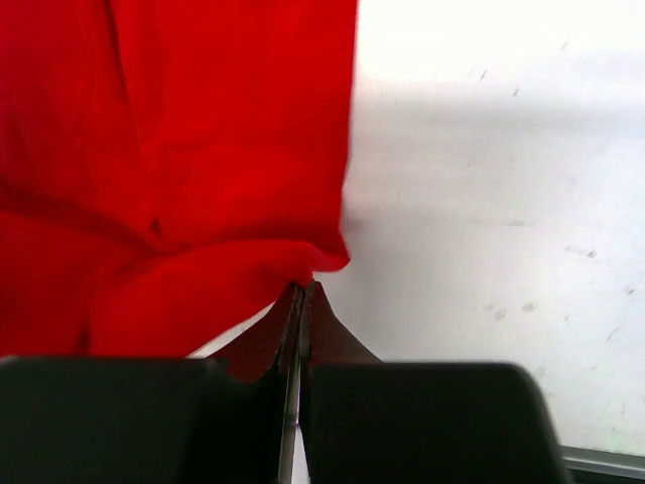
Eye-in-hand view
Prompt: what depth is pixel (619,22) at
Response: 15.6 cm.

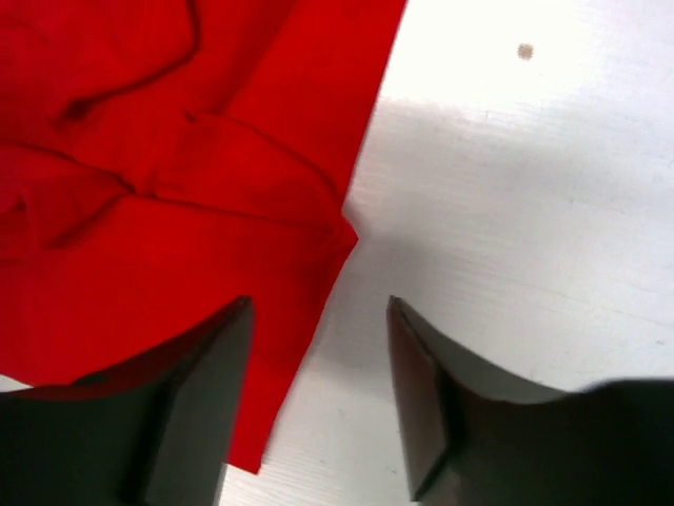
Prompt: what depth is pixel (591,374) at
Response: 20.6 cm.

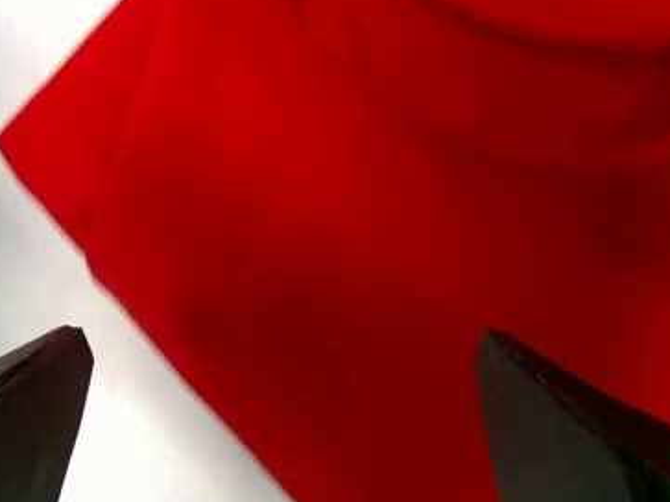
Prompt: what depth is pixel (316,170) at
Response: 18.0 cm.

